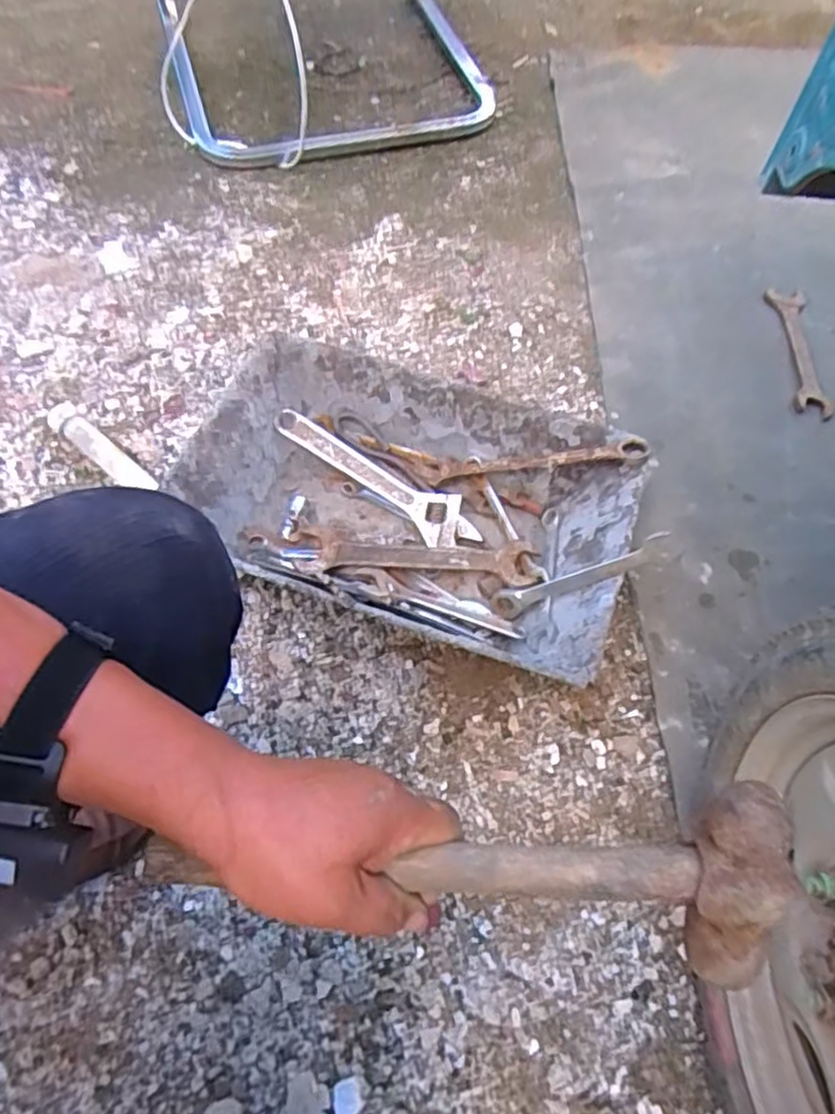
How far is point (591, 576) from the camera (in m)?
0.712
